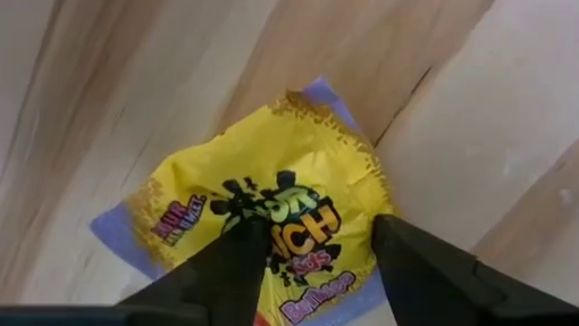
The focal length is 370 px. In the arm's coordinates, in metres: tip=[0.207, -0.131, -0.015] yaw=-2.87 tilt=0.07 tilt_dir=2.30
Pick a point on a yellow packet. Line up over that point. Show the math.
Yellow packet: at (287, 168)
Going straight down, the gripper lands at: (320, 229)
Offset right in the picture: about -0.011 m
Offset up in the picture: about 0.025 m
Picture right, in the arm's axes = (cos(yaw), sin(yaw)) = (cos(-2.87), sin(-2.87)) = (-0.963, -0.268)
Picture up, in the arm's axes = (-sin(yaw), cos(yaw)) = (0.268, -0.963)
Move = offset right * picture right + offset up * picture up = -0.011 * (-0.963, -0.268) + 0.025 * (0.268, -0.963) = (0.017, -0.021) m
Goal = tip + move = (0.207, -0.131) + (0.017, -0.021) = (0.224, -0.152) m
Length of the move = sqrt(0.017^2 + (-0.021)^2) = 0.027 m
Already lined up (within 0.02 m)? 0.027 >= 0.02, so no
